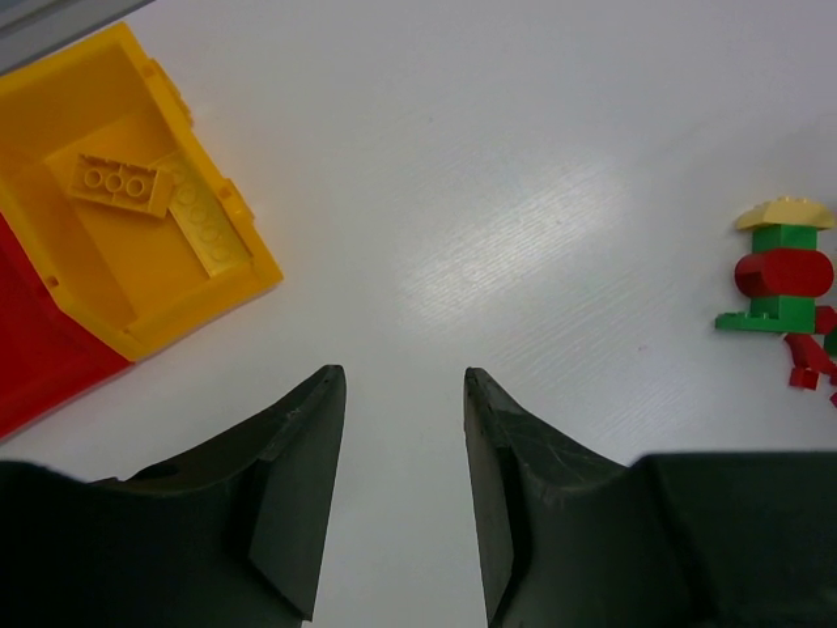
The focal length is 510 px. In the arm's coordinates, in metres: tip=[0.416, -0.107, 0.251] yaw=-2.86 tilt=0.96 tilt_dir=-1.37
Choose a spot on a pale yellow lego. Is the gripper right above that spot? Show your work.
Pale yellow lego: at (803, 212)
Spot straight below the gripper: (382, 364)
Error right in the image ≈ 0.331 m
Error up in the image ≈ 0.116 m
Image right, in the arm's axes = (cos(yaw), sin(yaw)) = (cos(-2.86), sin(-2.86)) = (-0.961, -0.278)
Image up, in the arm's axes = (-sin(yaw), cos(yaw)) = (0.278, -0.961)
Move = error right × image right + error up × image up = 0.331 × (-0.961, -0.278) + 0.116 × (0.278, -0.961) = (-0.286, -0.203) m
Target = tip + move = (0.416, -0.107) + (-0.286, -0.203) = (0.130, -0.310) m
Length of the move = √((-0.286)² + (-0.203)²) = 0.351 m
Lined up (within 0.02 m)? 0.351 ≥ 0.02, so no
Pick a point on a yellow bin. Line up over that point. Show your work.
Yellow bin: at (140, 241)
Spot straight below the gripper: (382, 364)
Error right in the image ≈ -0.176 m
Error up in the image ≈ 0.090 m
Image right, in the arm's axes = (cos(yaw), sin(yaw)) = (cos(-2.86), sin(-2.86)) = (-0.961, -0.278)
Image up, in the arm's axes = (-sin(yaw), cos(yaw)) = (0.278, -0.961)
Move = error right × image right + error up × image up = -0.176 × (-0.961, -0.278) + 0.090 × (0.278, -0.961) = (0.194, -0.038) m
Target = tip + move = (0.416, -0.107) + (0.194, -0.038) = (0.610, -0.145) m
Length of the move = √(0.194² + (-0.038)²) = 0.198 m
Lined up to begin with (within 0.02 m)? 0.198 ≥ 0.02, so no
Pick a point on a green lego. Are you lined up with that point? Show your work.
Green lego: at (777, 236)
Spot straight below the gripper: (382, 364)
Error right in the image ≈ 0.312 m
Error up in the image ≈ 0.099 m
Image right, in the arm's axes = (cos(yaw), sin(yaw)) = (cos(-2.86), sin(-2.86)) = (-0.961, -0.278)
Image up, in the arm's axes = (-sin(yaw), cos(yaw)) = (0.278, -0.961)
Move = error right × image right + error up × image up = 0.312 × (-0.961, -0.278) + 0.099 × (0.278, -0.961) = (-0.272, -0.182) m
Target = tip + move = (0.416, -0.107) + (-0.272, -0.182) = (0.144, -0.289) m
Length of the move = √((-0.272)² + (-0.182)²) = 0.327 m
Lined up (within 0.02 m)? 0.327 ≥ 0.02, so no
